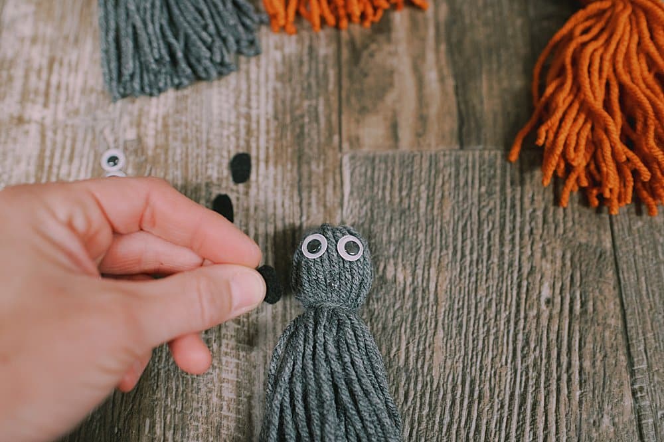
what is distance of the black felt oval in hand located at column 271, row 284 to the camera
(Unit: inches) roughly 13.8 in
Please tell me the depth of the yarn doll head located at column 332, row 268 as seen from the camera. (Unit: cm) roughly 33.4 cm
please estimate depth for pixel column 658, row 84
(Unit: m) roughly 0.362 m
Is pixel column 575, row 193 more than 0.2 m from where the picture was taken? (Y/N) Y
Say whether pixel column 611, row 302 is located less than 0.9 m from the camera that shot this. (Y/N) Y
